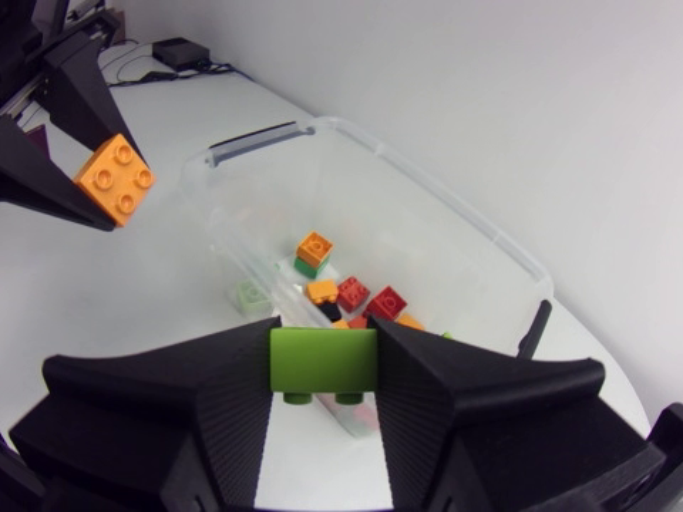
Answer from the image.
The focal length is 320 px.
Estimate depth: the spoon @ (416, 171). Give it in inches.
No spoon in view, so I can't say.
Estimate the distance from the camera to the lime-green brick @ (323, 360). Give it in inches.
Roughly 3.3 inches.
